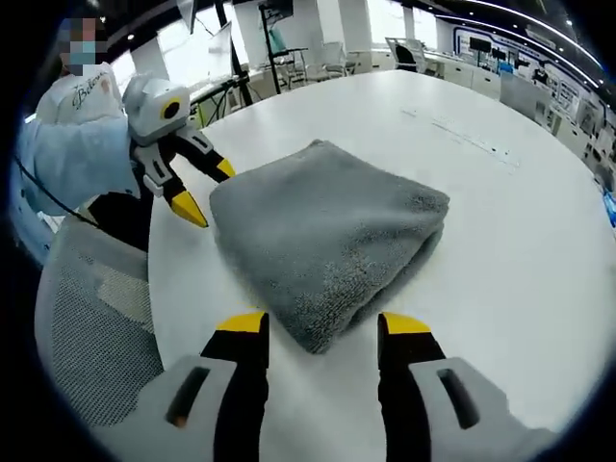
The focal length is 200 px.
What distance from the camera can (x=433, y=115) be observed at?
0.358 m

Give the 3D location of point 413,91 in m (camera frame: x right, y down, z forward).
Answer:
(0.303, -0.423, 0.490)

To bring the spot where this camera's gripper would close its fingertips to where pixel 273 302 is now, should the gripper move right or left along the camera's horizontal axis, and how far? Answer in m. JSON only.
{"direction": "left", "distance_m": 0.041}

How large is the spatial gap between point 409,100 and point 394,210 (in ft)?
1.536

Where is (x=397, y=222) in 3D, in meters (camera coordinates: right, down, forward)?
(0.058, -0.002, 0.139)

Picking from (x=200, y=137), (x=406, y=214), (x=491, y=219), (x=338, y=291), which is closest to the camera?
(x=338, y=291)

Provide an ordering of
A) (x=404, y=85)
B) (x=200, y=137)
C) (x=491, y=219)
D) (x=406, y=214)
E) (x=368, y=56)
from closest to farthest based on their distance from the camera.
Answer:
(x=406, y=214)
(x=491, y=219)
(x=200, y=137)
(x=404, y=85)
(x=368, y=56)

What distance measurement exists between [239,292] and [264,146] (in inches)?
10.89

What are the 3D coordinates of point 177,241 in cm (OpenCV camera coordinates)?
(-19.6, 2.2, 23.5)

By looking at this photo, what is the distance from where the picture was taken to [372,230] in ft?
0.459

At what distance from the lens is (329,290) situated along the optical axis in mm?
119

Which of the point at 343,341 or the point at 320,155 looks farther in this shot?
the point at 320,155

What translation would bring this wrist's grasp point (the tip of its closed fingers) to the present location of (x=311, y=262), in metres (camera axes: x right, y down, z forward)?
(-0.016, -0.031, 0.006)

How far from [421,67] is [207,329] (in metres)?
2.848

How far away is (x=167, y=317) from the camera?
16.4 centimetres

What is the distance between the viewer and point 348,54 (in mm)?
2662

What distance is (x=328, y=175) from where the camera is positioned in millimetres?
190

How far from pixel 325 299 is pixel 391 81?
0.816 meters

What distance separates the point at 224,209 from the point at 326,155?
12.1cm

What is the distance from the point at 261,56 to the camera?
3.038m

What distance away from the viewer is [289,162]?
0.695 ft

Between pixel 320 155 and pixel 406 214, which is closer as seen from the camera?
pixel 406 214

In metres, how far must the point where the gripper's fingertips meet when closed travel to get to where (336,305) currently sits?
0.015

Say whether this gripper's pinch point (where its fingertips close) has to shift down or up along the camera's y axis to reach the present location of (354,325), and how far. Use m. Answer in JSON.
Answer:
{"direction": "down", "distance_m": 0.023}

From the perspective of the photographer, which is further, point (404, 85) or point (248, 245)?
point (404, 85)

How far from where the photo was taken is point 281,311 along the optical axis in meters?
0.124

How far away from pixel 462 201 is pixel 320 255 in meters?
0.188
